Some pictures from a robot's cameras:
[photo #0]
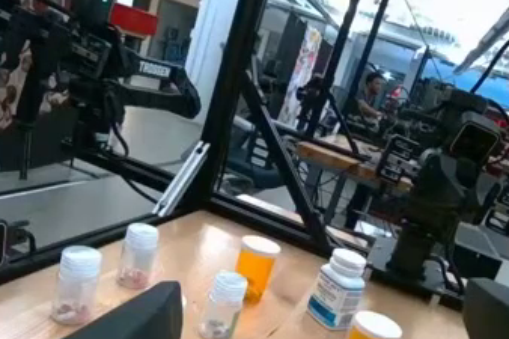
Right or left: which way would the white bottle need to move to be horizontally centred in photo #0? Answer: left
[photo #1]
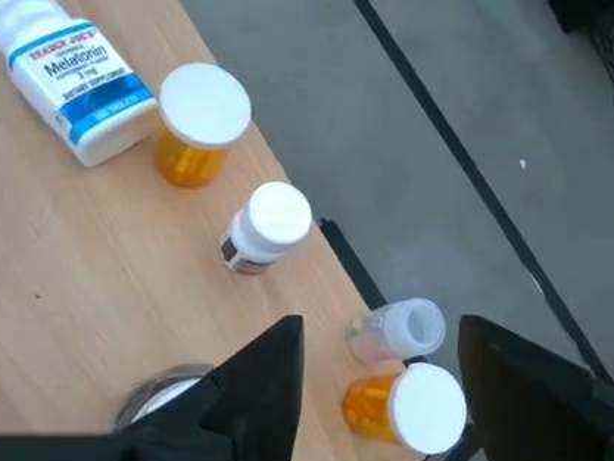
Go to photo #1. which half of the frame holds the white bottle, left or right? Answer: left
